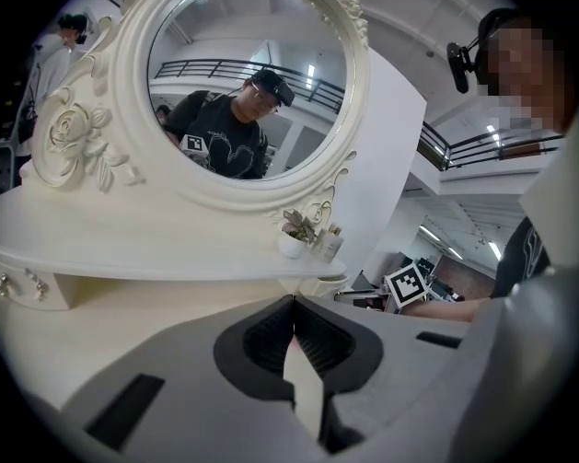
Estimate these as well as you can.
The point at (224,204) sits 22 cm from the camera.
The point at (371,278) is at a depth of 341 cm.
The point at (260,255) lies at roughly 24 cm from the camera.
The point at (376,300) sits 24 cm from the camera.
From where the picture was taken, the point at (384,291) is about 24 cm away.
Seen from the camera, the point at (306,222) lies at a depth of 28 cm.
